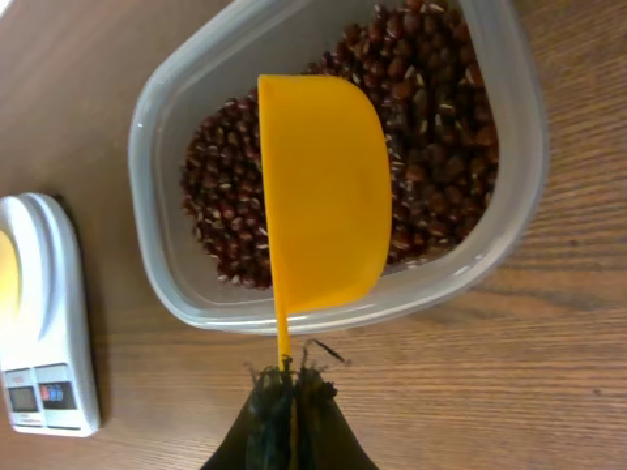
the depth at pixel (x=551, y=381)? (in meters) 0.162 m or so.
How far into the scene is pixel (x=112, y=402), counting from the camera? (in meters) Roughly 0.333 m.
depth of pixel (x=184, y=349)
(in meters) The camera is 0.283 m from pixel (x=184, y=349).
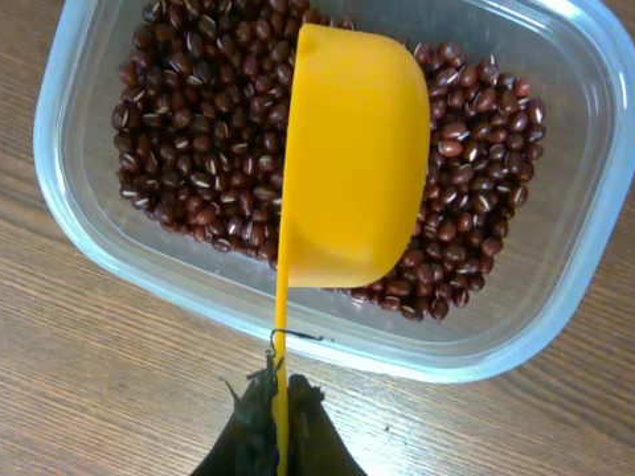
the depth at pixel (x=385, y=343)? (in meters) 0.129 m or so.
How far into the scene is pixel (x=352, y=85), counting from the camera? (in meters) Roughly 0.098 m.
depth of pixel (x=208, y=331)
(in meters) The camera is 0.192 m from pixel (x=208, y=331).
